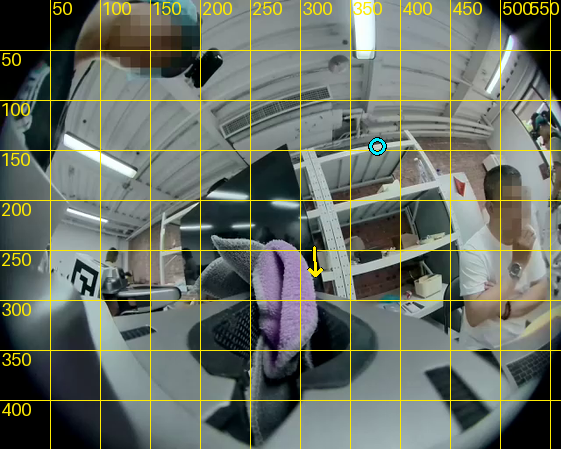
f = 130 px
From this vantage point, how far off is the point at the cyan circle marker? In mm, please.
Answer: about 881 mm
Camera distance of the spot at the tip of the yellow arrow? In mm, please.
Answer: about 501 mm
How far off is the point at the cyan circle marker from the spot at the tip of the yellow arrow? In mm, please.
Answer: about 1154 mm
